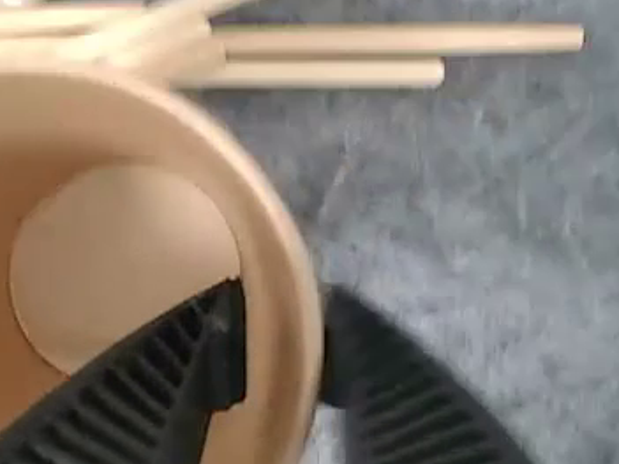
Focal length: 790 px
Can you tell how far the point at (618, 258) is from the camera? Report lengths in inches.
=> Close to 7.1 inches.
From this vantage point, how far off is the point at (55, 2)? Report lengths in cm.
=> About 18.8 centimetres from the camera.
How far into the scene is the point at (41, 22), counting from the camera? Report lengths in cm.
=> The depth is 18.4 centimetres.
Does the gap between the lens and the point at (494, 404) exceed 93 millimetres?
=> yes
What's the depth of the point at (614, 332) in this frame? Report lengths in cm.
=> Roughly 18.2 centimetres.
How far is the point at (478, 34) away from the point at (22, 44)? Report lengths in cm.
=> Looks like 10.6 centimetres.
